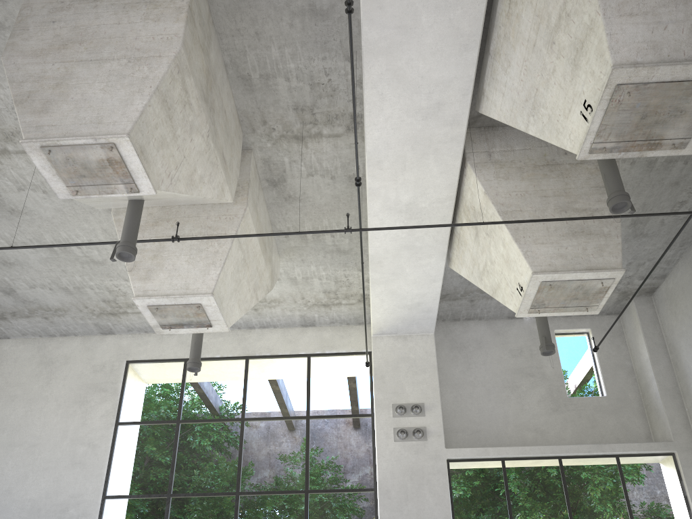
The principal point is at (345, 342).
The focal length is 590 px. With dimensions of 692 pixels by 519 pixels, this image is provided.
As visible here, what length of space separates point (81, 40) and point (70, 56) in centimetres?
25

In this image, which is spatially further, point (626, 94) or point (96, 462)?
point (96, 462)

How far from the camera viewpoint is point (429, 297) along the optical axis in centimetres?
1204

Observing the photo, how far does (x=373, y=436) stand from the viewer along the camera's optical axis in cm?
1314

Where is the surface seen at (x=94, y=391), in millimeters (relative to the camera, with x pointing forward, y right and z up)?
(14055, -5944, -1173)

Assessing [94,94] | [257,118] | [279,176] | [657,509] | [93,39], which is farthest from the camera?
[657,509]

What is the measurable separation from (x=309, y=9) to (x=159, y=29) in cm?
208

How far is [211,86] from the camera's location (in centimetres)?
733

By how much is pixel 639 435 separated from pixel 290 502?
16.0 m

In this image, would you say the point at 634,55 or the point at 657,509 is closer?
the point at 634,55

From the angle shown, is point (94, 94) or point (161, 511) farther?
point (161, 511)

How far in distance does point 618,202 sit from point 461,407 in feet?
25.1

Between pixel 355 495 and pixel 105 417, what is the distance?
1686 cm

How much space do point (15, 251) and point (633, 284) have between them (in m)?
13.0

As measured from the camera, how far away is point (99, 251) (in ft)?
38.7

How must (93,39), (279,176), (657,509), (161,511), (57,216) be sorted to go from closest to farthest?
(93,39) < (279,176) < (57,216) < (161,511) < (657,509)

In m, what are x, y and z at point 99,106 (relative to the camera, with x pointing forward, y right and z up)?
(5.82, -2.42, 2.31)

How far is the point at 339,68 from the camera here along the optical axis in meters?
8.21

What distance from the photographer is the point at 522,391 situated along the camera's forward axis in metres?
13.5

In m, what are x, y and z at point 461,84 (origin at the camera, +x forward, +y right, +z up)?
(7.59, 1.47, 3.29)

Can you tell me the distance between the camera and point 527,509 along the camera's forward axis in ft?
94.0

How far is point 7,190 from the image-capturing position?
33.6ft

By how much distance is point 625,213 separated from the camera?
11.0 meters
